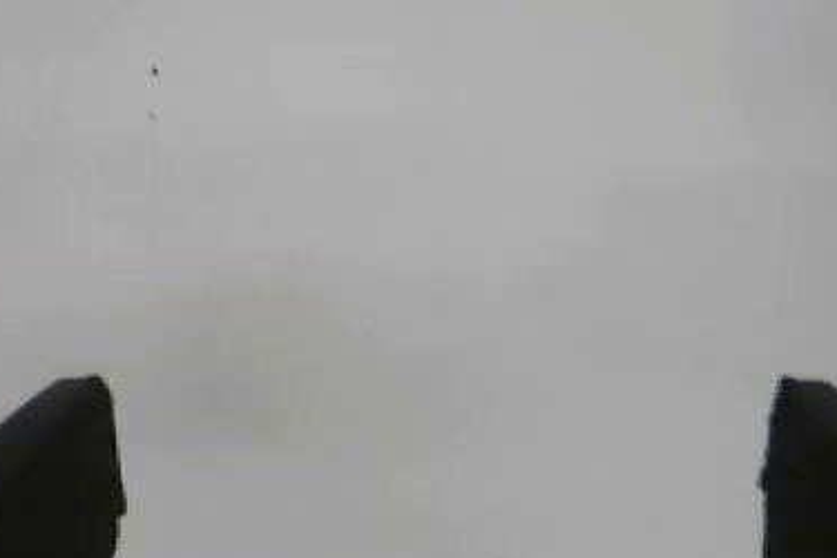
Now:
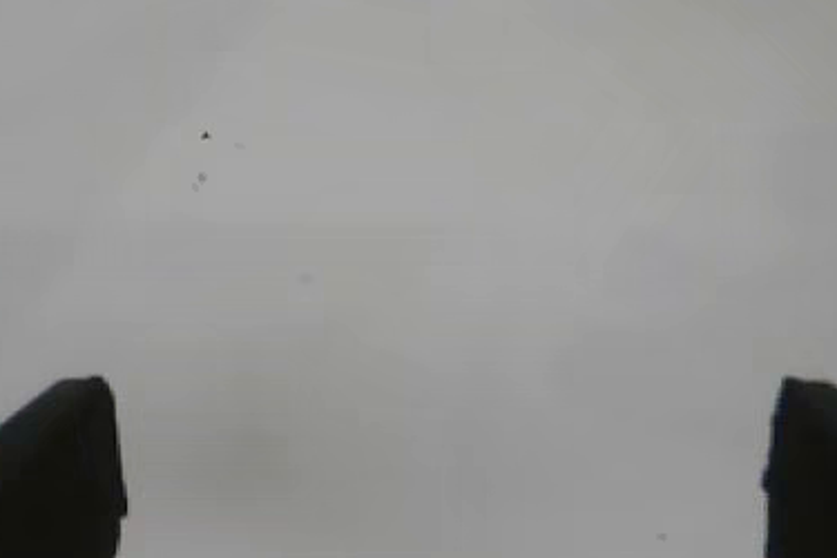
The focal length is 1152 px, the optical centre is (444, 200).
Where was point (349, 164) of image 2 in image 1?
[303, 93]
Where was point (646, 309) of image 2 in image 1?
[611, 239]
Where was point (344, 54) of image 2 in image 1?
out of view
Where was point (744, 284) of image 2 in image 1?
[711, 212]
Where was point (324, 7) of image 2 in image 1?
out of view
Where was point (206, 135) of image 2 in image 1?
[151, 64]
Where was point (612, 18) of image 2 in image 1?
out of view
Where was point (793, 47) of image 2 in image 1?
out of view
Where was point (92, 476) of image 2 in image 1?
on the gripper
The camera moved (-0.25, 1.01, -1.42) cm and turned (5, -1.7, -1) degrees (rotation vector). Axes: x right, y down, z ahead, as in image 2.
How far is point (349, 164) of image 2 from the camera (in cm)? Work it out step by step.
In image 1: (303, 93)
Lens distortion: small
With the camera's turn undone = (303, 93) rotated by (-5, 1.7, 1) degrees = (339, 192)
Parallax in y = 192 - 164 = 28 px
Pixels from centre = 192 - 200 = -8 px
Depth = (focal length × move down - pixels from centre × move ahead) / parallax = (1152 × 1.01 - (-8) × (-1.42)) / 28 = (1163.52 - 11.36) / 28 = 1152.16 / 28 = 41.1 cm
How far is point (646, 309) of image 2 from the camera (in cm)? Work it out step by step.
In image 1: (611, 239)
Lens distortion: small
With the camera's turn undone = (611, 239) rotated by (-5, 1.7, 1) degrees = (646, 344)
Parallax in y = 344 - 309 = 35 px
Pixels from centre = 344 - 200 = 144 px
Depth = (focal length × move down - pixels from centre × move ahead) / parallax = (1152 × 1.01 - 144 × (-1.42)) / 35 = (1163.52 - (-204.48)) / 35 = 1368 / 35 = 39.1 cm
